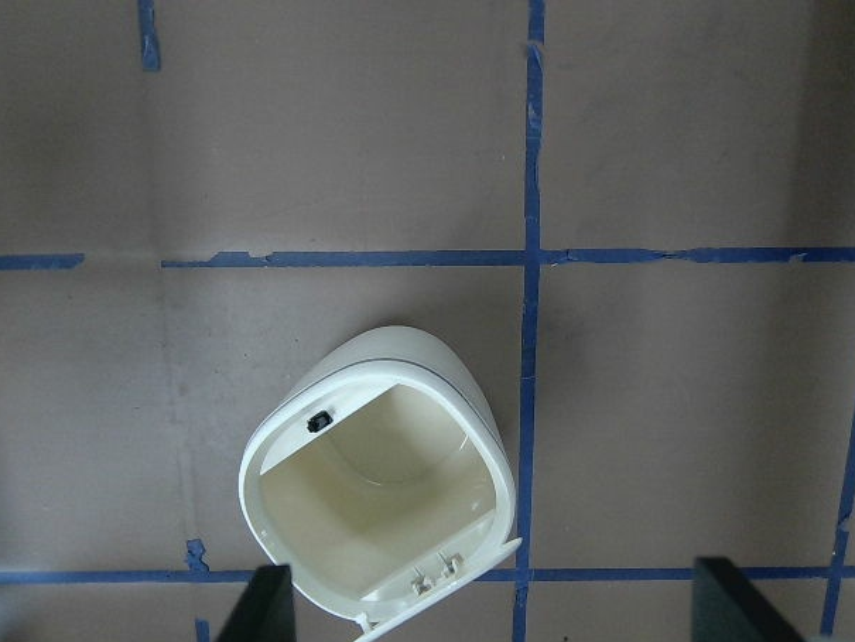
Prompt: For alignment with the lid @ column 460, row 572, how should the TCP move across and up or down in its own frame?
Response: You'd move 0.2 centimetres to the left and 8.1 centimetres down.

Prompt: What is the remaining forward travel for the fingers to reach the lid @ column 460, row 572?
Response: That'd be 17.0 centimetres.

